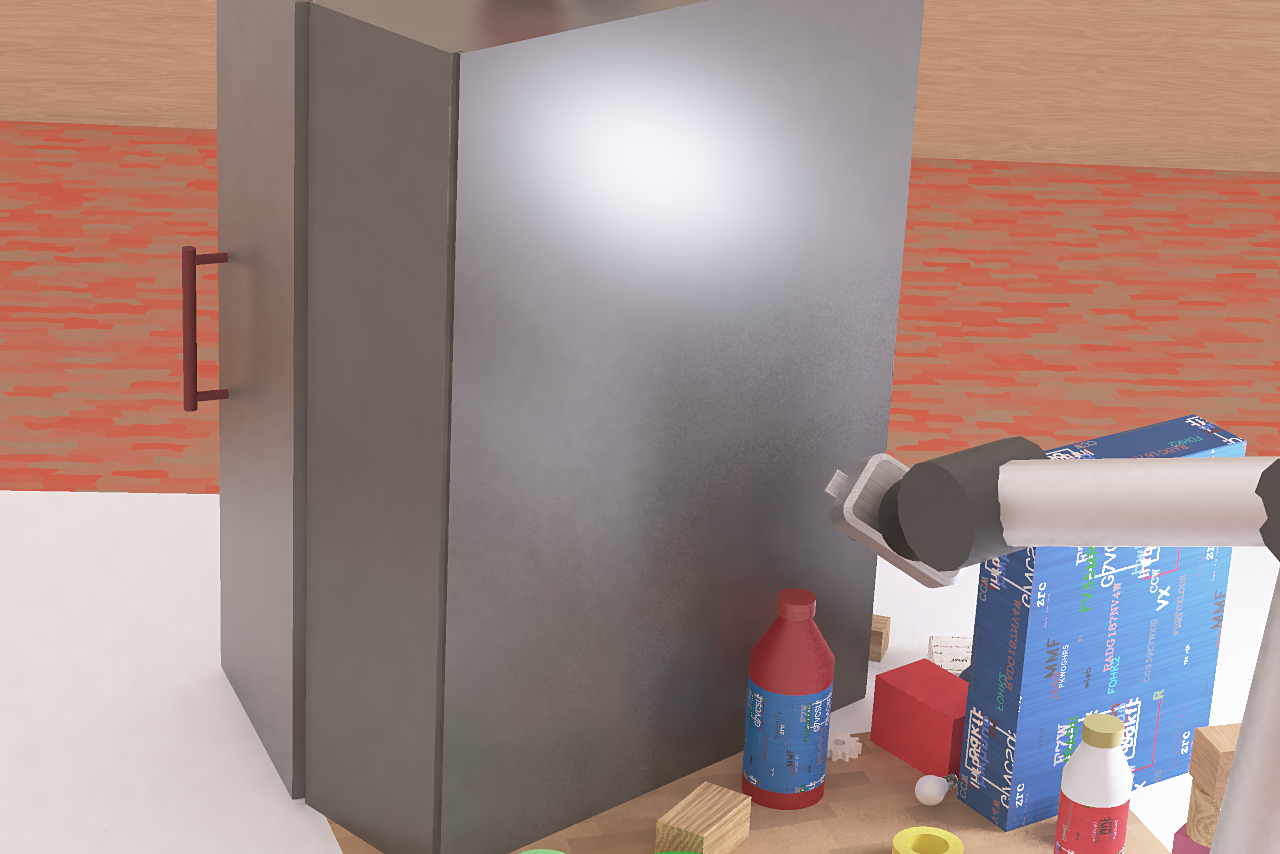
Tell me the distance from the viewpoint to the bottle located at 1095,791. Answer in feet. No need to be exact. Reply in plain English.
Answer: Relative to the camera, the bottle located at 1095,791 sits at a depth of 8 feet.
How far off is the bulb located at 934,788 from whoever took this picture? Answer in feet. No need to be exact. Reply in plain English.
Answer: The bulb located at 934,788 appears at a camera distance of 8 feet.
What is the depth value of the box located at 921,716? Answer in feet. No need to be exact. Reply in plain English.
Answer: The box located at 921,716 lies at roughly 8 feet from the camera.
